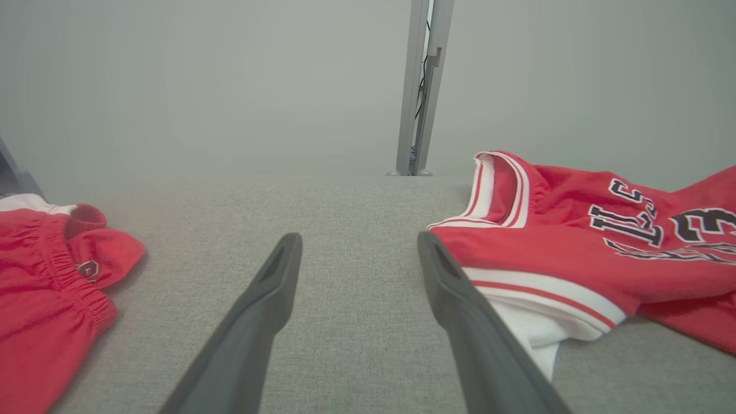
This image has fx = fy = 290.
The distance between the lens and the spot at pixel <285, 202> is 318 mm.
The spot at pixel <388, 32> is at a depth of 523 mm.
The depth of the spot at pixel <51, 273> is 181 mm.
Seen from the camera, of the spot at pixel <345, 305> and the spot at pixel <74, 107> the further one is the spot at pixel <74, 107>.
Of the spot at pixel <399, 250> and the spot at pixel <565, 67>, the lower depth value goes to the spot at pixel <399, 250>.
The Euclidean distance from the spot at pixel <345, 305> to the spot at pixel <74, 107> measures 762 mm.
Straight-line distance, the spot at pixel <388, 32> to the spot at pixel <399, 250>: 448 mm.
